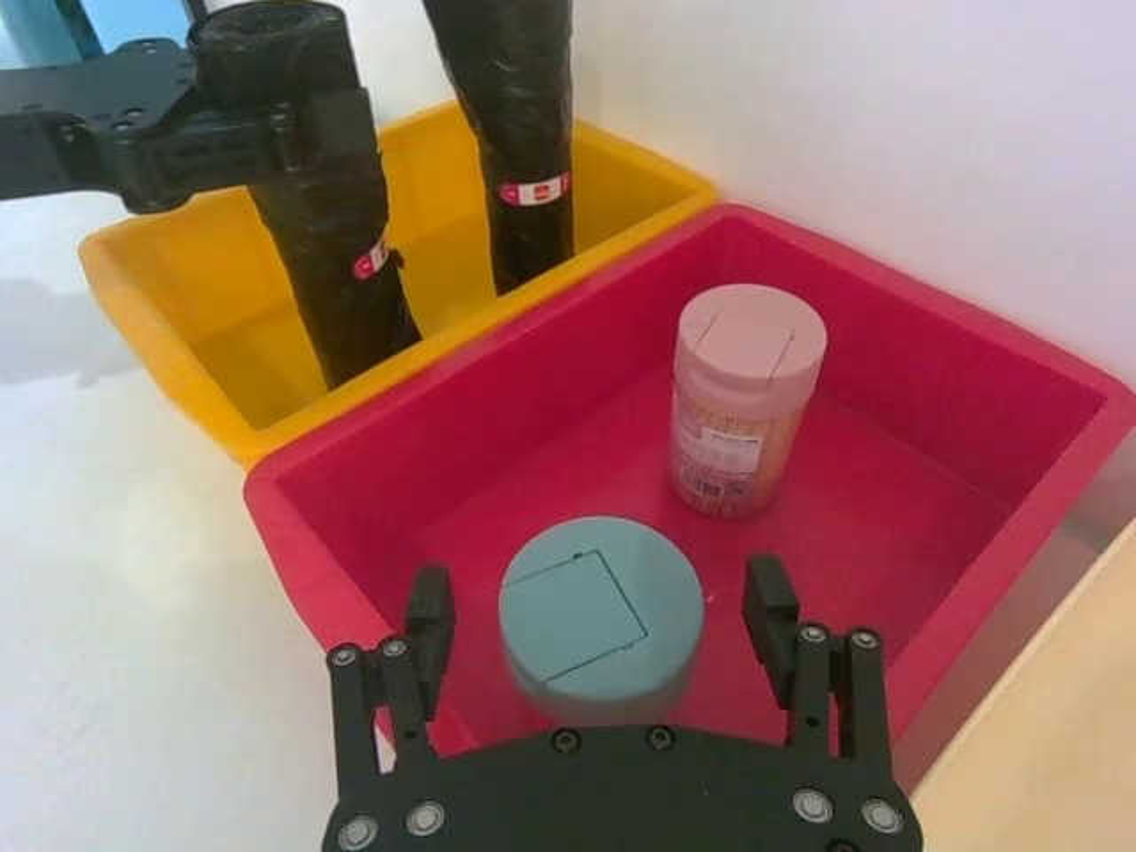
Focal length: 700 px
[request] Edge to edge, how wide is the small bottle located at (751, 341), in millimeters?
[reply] approx. 43 mm
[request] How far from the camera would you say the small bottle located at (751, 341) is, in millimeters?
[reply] approx. 226 mm
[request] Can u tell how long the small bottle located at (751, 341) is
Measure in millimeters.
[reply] approx. 88 mm
